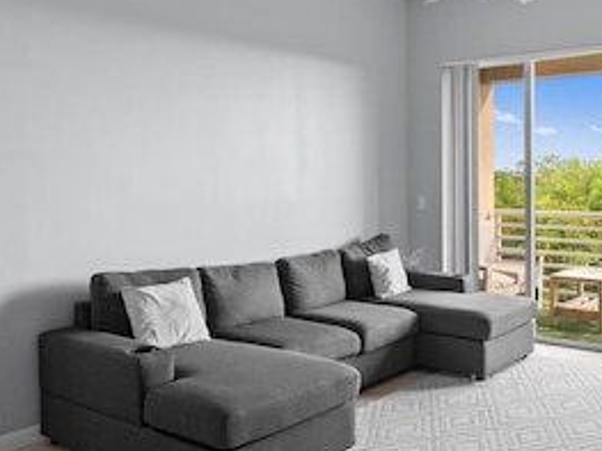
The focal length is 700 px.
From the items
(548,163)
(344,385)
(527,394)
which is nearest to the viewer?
(344,385)

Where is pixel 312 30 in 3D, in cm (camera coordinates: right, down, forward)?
(11, -159, 562)

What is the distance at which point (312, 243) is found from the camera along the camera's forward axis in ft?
19.0

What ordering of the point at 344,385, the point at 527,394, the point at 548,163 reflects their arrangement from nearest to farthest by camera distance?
the point at 344,385, the point at 527,394, the point at 548,163

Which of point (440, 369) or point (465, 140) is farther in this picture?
point (465, 140)

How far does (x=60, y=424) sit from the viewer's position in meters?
3.86

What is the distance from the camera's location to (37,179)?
3.95 meters

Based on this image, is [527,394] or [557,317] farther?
[557,317]

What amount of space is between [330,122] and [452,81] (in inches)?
54.2

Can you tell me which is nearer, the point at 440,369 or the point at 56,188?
the point at 56,188

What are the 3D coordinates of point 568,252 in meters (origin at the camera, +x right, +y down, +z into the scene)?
(2.38, 0.24, 5.97)

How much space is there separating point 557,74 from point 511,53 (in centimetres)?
44

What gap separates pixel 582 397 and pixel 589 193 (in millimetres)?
2050

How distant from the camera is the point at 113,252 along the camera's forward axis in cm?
430

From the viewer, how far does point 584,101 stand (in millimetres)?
5667

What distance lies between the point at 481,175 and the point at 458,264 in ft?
2.84

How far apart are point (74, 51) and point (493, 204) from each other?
12.9ft

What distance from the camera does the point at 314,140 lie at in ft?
18.8

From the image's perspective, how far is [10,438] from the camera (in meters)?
3.90

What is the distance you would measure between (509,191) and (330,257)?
1.92 meters

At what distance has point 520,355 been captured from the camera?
522 cm

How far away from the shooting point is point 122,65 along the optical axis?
4270mm

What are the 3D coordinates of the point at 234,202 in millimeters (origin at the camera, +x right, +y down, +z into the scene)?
(-449, -173, 5059)
